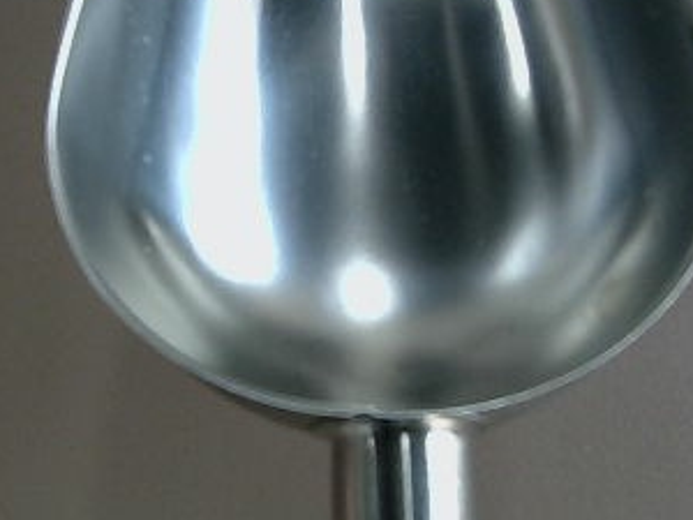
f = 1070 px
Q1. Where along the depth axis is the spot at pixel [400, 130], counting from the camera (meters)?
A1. I'd say 0.130 meters.

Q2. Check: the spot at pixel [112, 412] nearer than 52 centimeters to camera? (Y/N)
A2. Y.

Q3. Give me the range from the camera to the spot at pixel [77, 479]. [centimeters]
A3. 24.4 centimeters or so.

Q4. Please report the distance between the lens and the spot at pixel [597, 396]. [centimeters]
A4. About 24.7 centimeters from the camera.

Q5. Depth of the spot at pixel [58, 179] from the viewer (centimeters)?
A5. Its depth is about 12.1 centimeters.

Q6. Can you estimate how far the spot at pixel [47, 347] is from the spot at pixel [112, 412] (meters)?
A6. It's about 0.022 meters.

